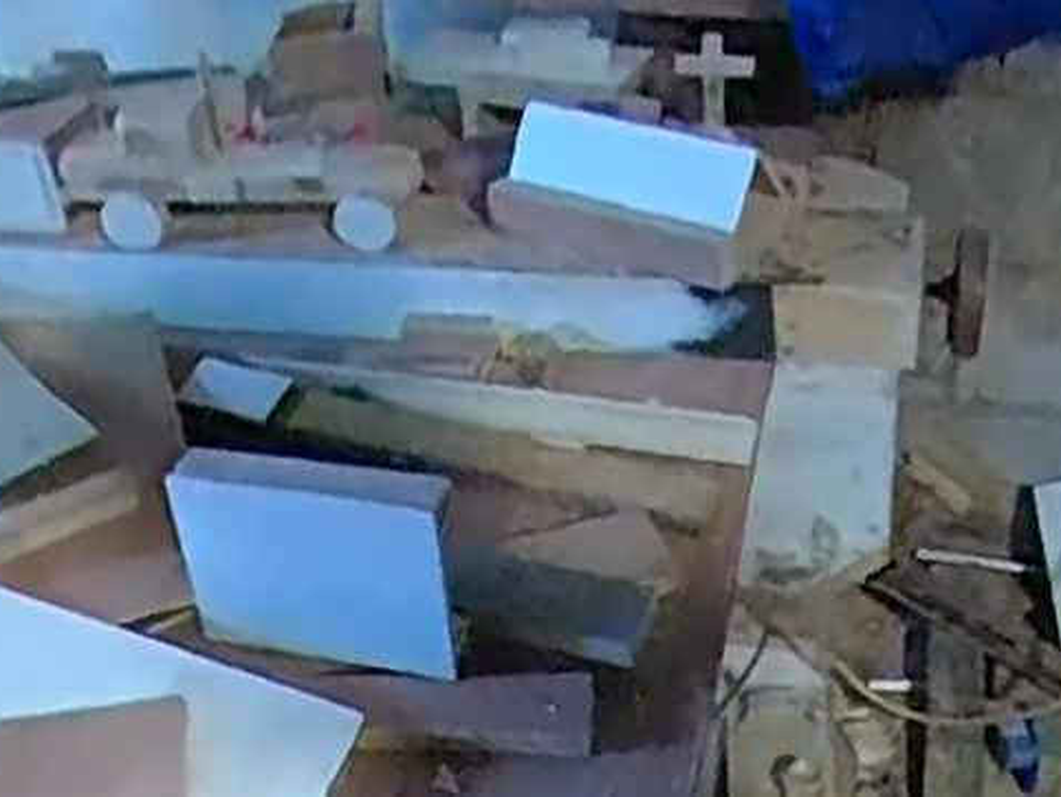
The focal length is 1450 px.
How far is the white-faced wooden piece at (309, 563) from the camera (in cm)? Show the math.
Edges: (178, 542), (444, 577)
Real size ~ 14.1 cm
Size in pixels = sqrt((444 - 178)**2 + (577 - 542)**2) = 268 px
Distance = focal length * real size / size in pixels = 1450 * 14.1 / 268 = 76.3 cm
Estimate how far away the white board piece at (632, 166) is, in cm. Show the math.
Edges: (515, 135), (747, 192)
Real size ~ 17.1 cm
Size in pixels = sqrt((747 - 515)**2 + (192 - 135)**2) = 239 px
Distance = focal length * real size / size in pixels = 1450 * 17.1 / 239 = 103.7 cm
